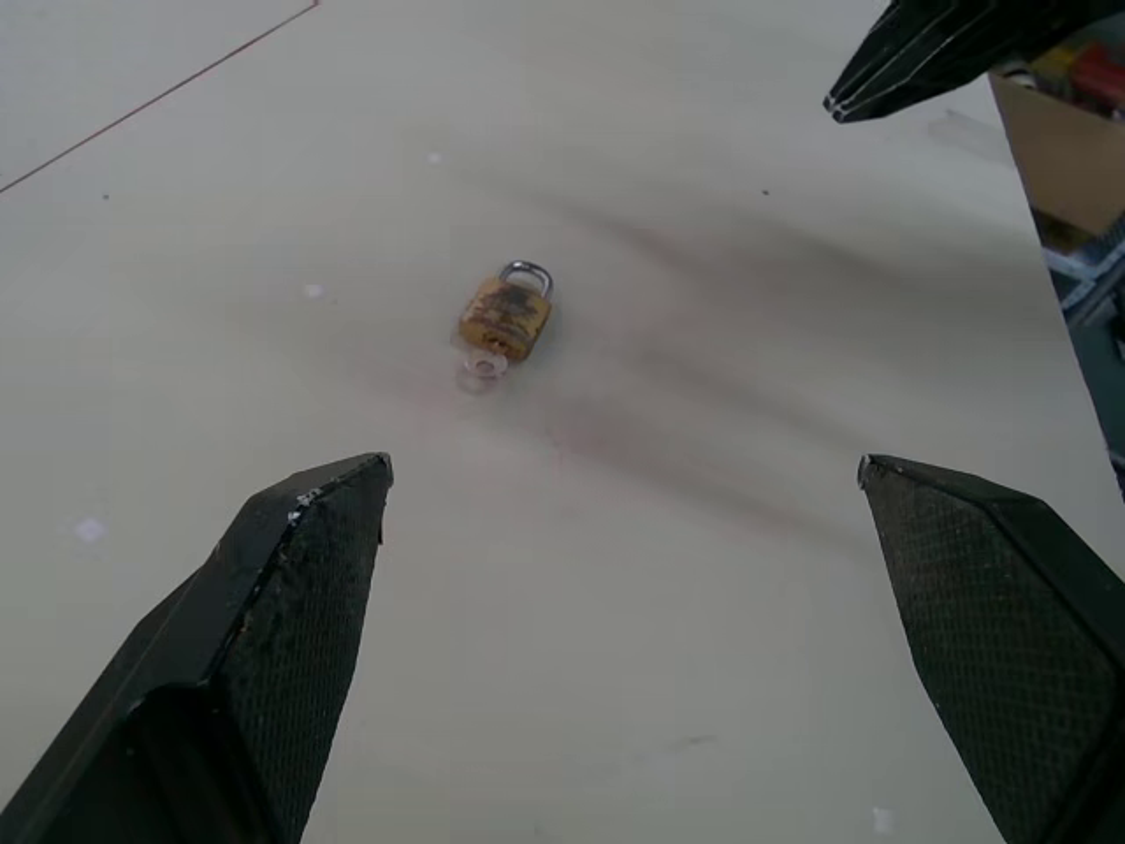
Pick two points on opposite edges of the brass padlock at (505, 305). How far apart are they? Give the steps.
Actual size ≈ 2.3 cm
Endpoints: (479, 290), (543, 327)
Size in the image = √((543 - 479)² + (327 - 290)²) = 74 px
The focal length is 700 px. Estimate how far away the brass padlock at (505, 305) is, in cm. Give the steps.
Depth = focal length · actual size / size in the image = 700 · 2.3 / 74 = 21.8 cm
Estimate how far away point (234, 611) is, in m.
0.061
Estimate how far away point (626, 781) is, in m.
0.129
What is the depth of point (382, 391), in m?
0.188
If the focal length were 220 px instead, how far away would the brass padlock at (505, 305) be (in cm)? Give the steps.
Depth = focal length · actual size / size in the image = 220 · 2.3 / 74 = 6.8 cm
